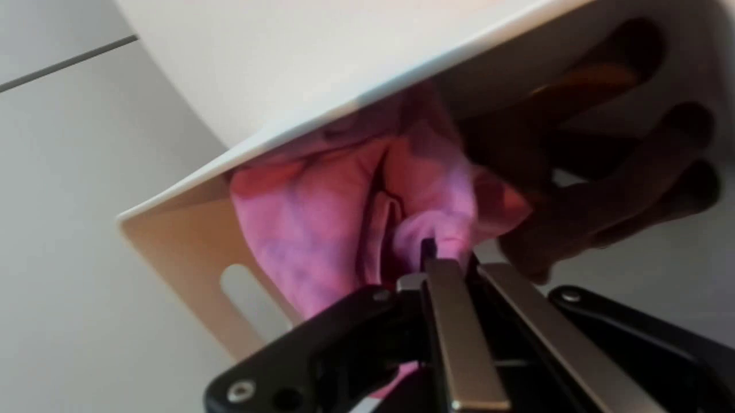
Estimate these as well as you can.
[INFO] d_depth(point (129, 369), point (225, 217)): 5.0 inches.
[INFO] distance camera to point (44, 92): 24.8 inches.
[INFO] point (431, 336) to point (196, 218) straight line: 12.8 inches.
